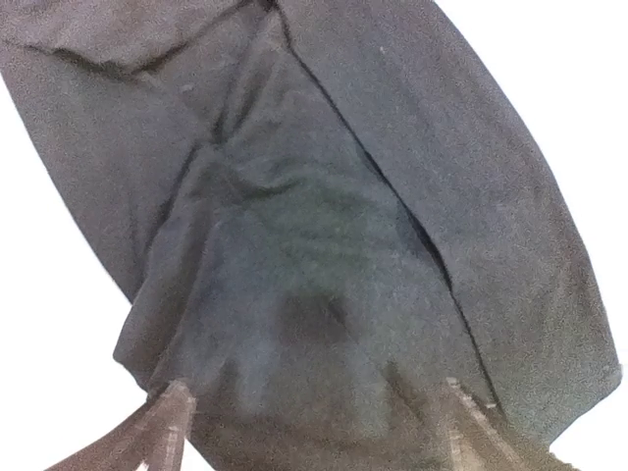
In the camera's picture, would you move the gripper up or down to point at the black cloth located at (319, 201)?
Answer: Up
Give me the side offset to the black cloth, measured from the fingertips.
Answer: Right by 0.004 m
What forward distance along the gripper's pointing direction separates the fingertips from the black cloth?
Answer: 0.111 m
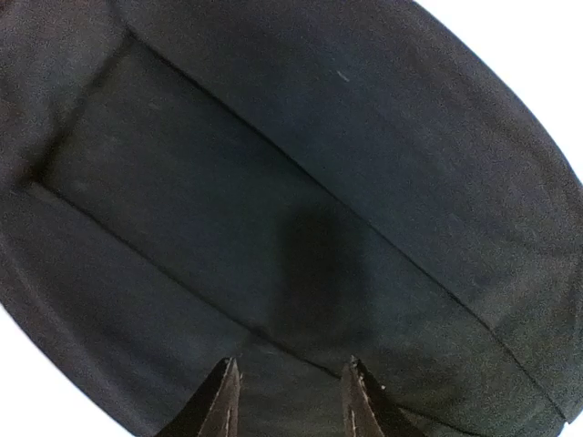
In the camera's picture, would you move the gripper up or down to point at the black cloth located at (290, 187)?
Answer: Up
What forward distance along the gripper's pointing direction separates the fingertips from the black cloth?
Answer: 0.067 m
